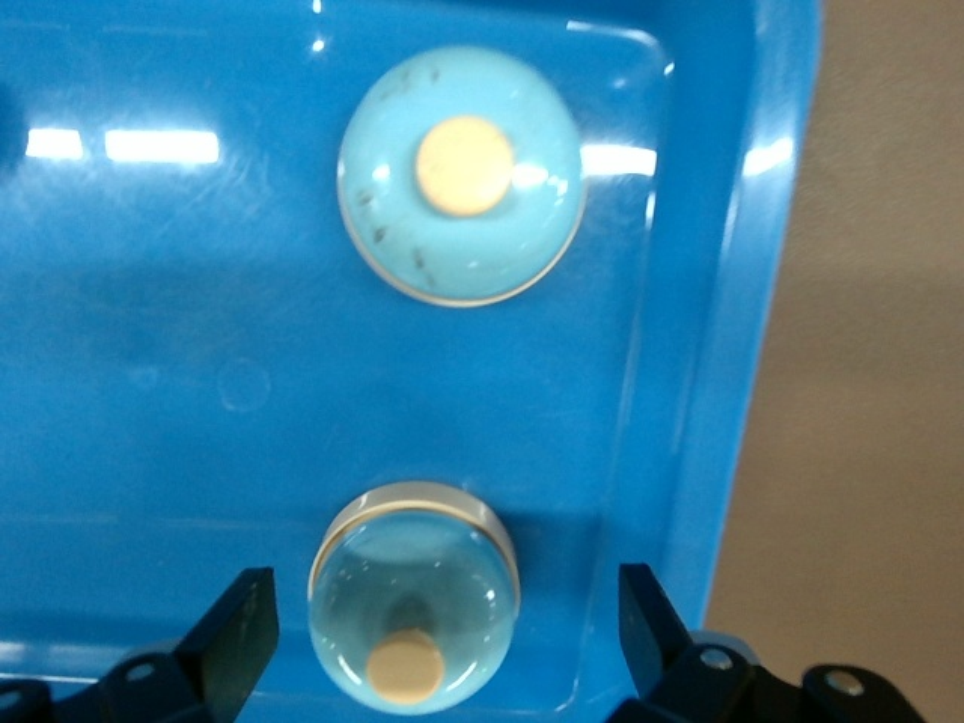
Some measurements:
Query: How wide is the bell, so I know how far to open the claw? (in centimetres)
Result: Probably around 5.6 cm.
